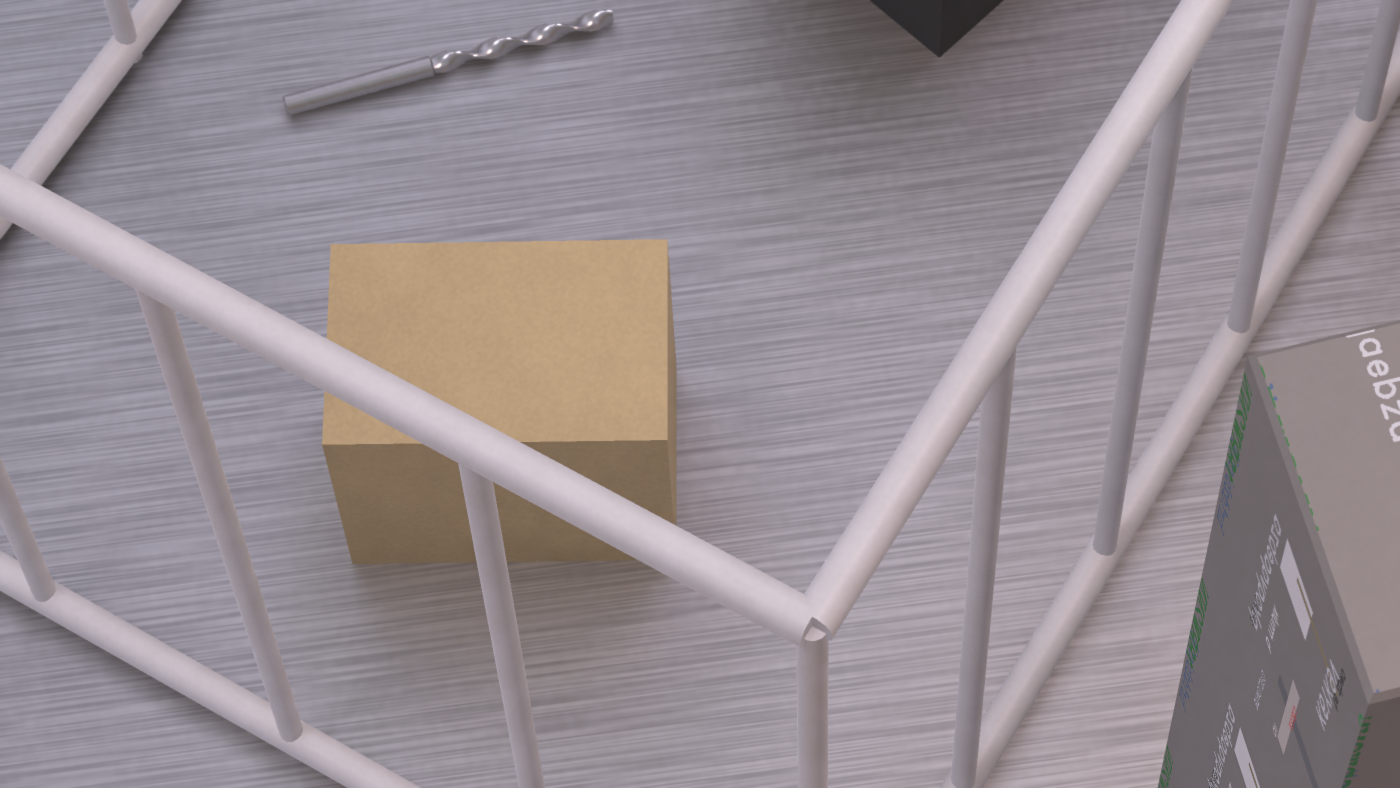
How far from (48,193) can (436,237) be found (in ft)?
0.596

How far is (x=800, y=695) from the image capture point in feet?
1.586

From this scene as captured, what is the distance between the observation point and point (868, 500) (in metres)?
0.472

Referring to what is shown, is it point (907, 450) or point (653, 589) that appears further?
point (653, 589)

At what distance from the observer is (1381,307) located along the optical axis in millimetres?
661

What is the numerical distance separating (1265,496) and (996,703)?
0.164 m

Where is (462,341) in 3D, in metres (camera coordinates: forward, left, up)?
(0.613, 0.036, 0.008)

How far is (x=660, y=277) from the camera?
0.617 metres

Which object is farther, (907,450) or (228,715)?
(228,715)

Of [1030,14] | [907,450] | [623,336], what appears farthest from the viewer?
[1030,14]

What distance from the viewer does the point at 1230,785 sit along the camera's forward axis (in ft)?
1.728

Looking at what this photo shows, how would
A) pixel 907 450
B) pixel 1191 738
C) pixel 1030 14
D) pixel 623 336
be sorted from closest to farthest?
pixel 907 450, pixel 1191 738, pixel 623 336, pixel 1030 14

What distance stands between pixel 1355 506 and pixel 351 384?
0.389 ft

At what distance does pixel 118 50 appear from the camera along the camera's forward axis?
681 millimetres

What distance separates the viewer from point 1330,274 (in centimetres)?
66.4

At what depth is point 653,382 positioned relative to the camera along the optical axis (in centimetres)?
60.9

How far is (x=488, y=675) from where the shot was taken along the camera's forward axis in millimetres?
636

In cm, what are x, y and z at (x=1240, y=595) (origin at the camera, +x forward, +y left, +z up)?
(49.3, -6.6, -2.4)

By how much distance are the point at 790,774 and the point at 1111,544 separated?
6.1 centimetres

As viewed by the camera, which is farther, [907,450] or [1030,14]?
[1030,14]

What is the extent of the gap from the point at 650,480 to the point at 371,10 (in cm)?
11.8

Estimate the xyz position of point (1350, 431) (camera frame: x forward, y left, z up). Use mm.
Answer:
(453, -73, -4)

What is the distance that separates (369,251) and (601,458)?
4.9 cm
